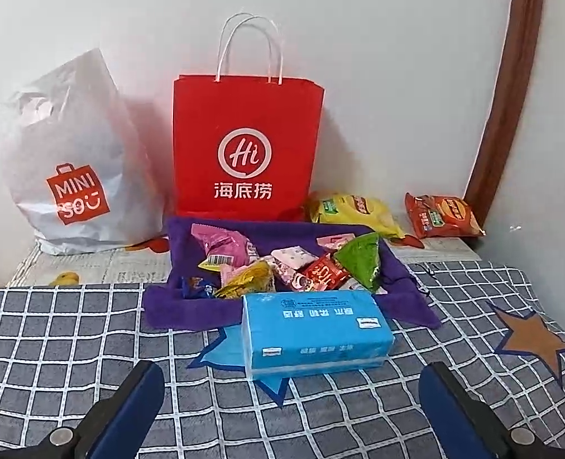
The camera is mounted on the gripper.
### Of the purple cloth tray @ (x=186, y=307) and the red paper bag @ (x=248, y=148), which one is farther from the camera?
the red paper bag

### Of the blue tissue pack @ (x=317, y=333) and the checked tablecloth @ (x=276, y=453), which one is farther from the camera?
the blue tissue pack

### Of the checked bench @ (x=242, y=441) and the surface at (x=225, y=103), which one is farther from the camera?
the surface at (x=225, y=103)

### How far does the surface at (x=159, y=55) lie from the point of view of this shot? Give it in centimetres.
roughly 51.1 cm

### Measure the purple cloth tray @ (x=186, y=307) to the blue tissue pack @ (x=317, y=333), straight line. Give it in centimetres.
roughly 15.6 cm

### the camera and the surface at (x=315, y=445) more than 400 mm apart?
no

